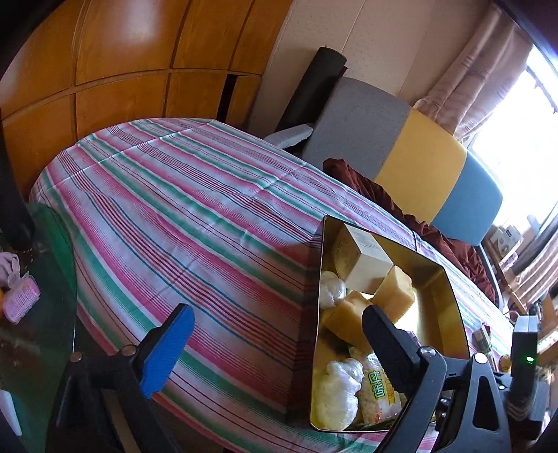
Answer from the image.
More than 51 centimeters between the camera and the point at column 233, row 319?
No.
How far away from the viewer does the point at column 160, row 82 sit (cm)? Round it. Just the number.
53
From this vantage point, how far off is the point at column 171, row 217 (cm)? Round it. Just the number.
28
Need the closer of the point at column 269, row 173 and the point at column 215, row 65 to the camera.
point at column 269, row 173
